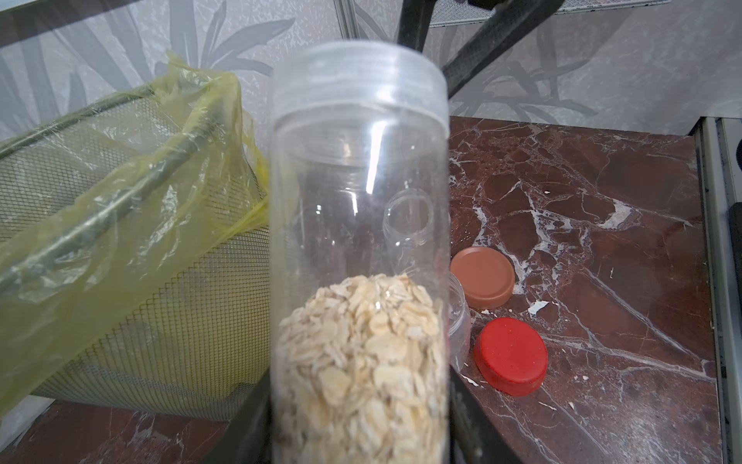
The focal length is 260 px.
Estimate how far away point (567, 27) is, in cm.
48.0
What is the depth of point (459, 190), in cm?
48.2
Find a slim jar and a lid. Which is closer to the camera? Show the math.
Slim jar: pixel (359, 103), depth ≈ 5.9 cm
Lid: pixel (511, 358), depth ≈ 27.1 cm
Compare the depths: 5.9 < 27.1
Answer: slim jar
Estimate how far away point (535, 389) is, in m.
0.272
